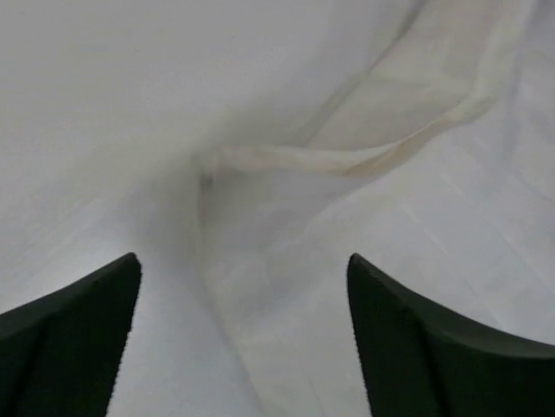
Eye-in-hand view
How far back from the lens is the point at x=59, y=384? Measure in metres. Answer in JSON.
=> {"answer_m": 0.086}
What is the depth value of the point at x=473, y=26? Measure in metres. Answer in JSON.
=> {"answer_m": 0.389}
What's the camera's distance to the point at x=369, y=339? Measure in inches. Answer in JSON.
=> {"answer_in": 4.6}
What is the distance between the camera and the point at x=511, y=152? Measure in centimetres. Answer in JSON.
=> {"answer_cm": 39.1}
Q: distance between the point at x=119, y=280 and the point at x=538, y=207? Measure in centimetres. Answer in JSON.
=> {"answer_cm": 40.2}
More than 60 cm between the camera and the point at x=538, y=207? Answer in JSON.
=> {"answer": false}
